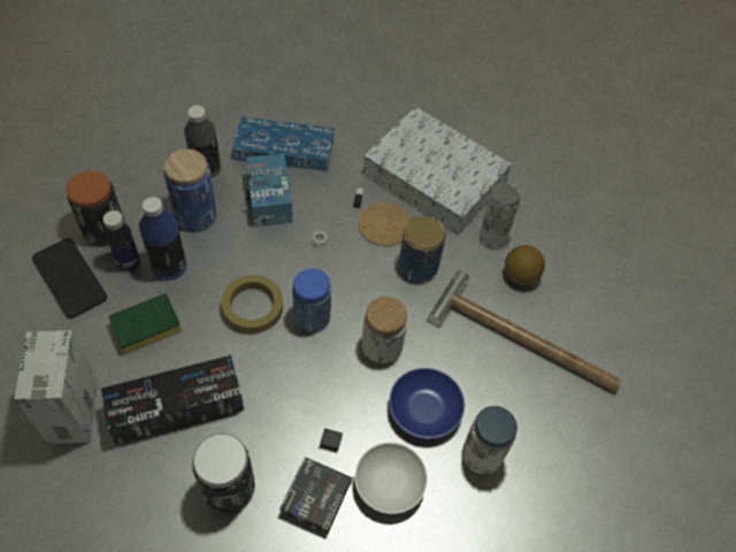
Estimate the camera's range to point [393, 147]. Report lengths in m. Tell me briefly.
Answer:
Roughly 1.57 metres from the viewpoint.
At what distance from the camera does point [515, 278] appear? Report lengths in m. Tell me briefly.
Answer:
Depth: 1.45 metres.
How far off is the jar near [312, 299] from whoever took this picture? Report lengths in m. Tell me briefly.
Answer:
Somewhere near 1.32 metres.
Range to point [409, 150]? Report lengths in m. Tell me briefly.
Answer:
1.57 metres from the camera.
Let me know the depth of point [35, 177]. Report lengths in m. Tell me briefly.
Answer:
Around 1.56 metres.
